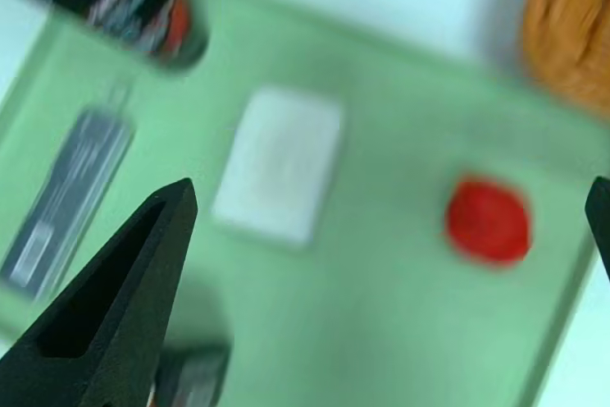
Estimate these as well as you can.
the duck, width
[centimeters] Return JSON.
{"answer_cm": 4.8}
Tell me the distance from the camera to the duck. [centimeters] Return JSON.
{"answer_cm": 27.9}
